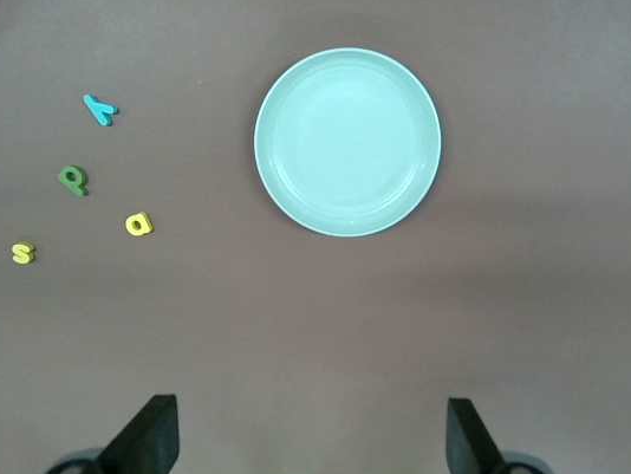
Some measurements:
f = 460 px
The straight-line distance between the gripper tips and the blue plate at (347, 130) is 384 mm.
